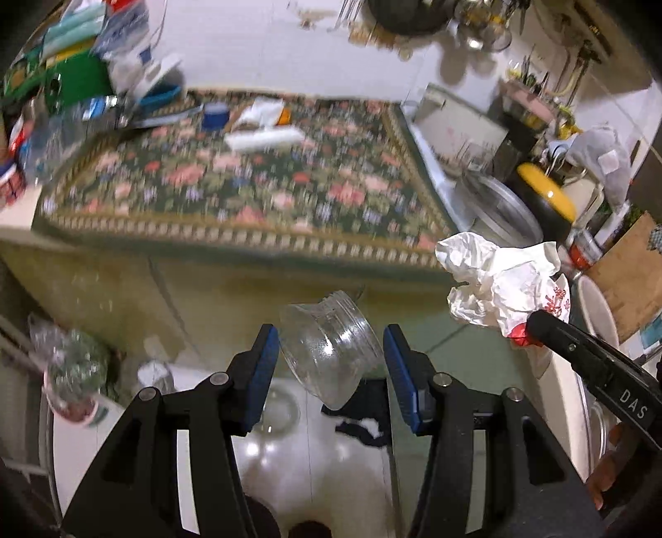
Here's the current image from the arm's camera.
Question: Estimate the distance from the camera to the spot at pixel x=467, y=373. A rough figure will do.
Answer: 50 cm.

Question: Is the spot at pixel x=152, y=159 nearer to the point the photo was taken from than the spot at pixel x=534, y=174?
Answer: Yes.

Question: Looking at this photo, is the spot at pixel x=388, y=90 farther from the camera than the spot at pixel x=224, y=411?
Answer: Yes.

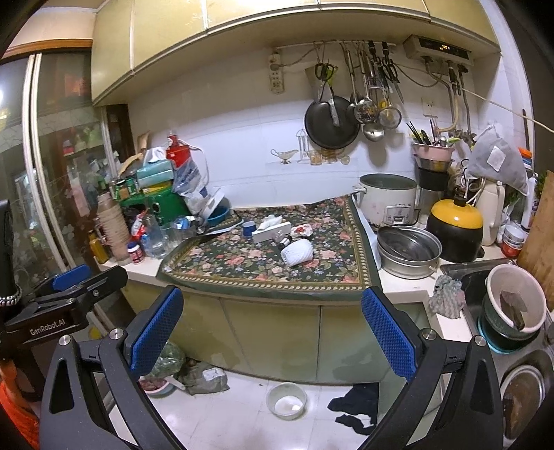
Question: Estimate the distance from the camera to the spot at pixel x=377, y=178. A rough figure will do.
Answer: 74 cm.

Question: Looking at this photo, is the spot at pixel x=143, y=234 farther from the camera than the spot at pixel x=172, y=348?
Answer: No.

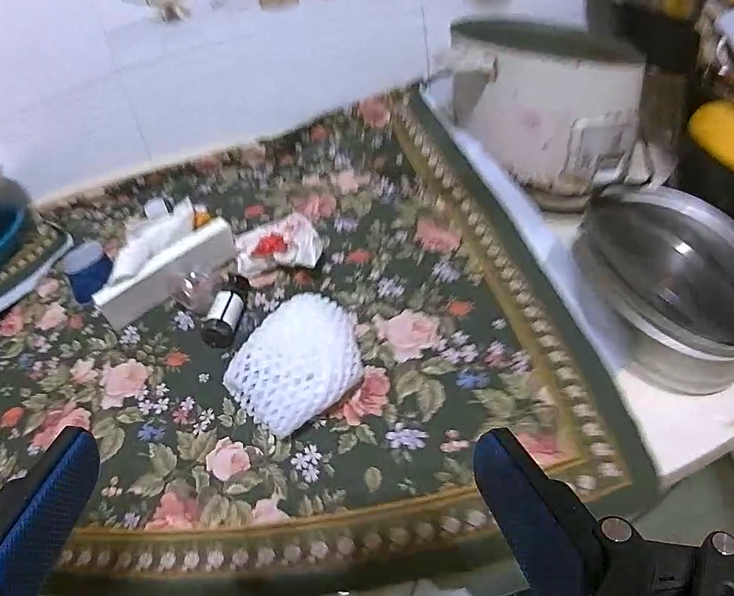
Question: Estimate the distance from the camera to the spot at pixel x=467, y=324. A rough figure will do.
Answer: 37 cm.

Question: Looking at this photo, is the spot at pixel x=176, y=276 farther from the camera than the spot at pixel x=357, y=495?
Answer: Yes.

